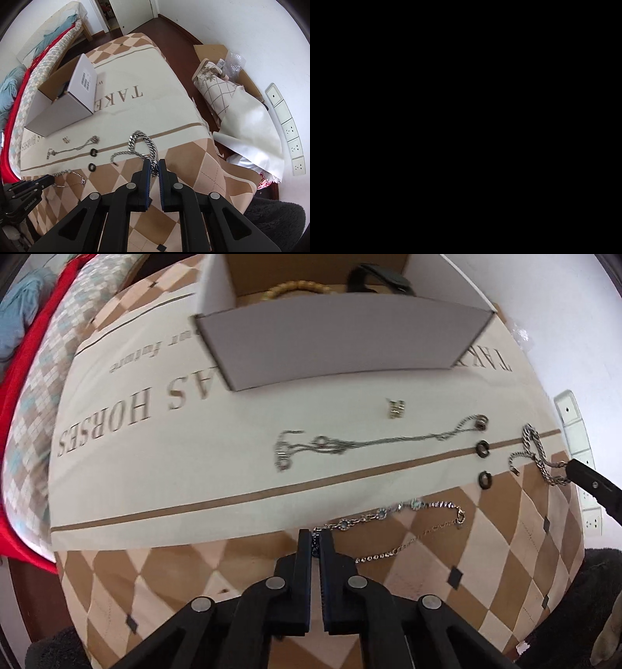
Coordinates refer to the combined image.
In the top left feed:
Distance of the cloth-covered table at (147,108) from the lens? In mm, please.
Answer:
It's about 183 mm away.
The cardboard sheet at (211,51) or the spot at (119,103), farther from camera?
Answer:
I think the cardboard sheet at (211,51).
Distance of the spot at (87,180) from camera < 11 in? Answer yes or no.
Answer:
Yes.
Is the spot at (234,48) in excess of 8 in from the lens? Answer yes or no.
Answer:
Yes.
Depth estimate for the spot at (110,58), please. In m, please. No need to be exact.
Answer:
About 0.26 m from the camera.
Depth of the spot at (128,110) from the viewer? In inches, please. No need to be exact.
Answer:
Its depth is about 7 in.
